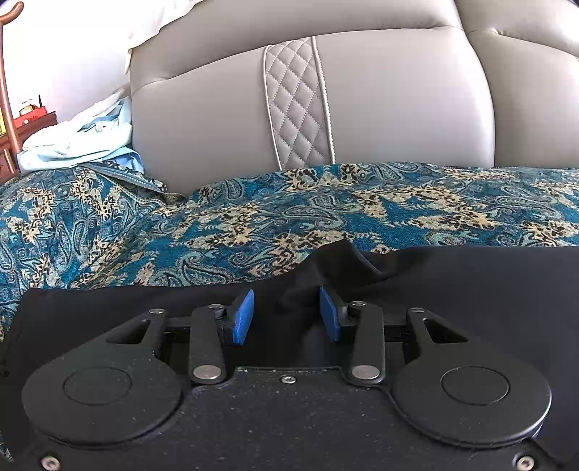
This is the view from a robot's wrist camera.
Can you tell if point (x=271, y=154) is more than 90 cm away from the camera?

no

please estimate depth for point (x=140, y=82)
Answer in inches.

17.9 in

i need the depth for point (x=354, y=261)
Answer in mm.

150 mm

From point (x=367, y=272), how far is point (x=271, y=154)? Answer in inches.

11.8 in

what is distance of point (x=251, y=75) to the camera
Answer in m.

0.374 m

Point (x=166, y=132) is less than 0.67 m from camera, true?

yes

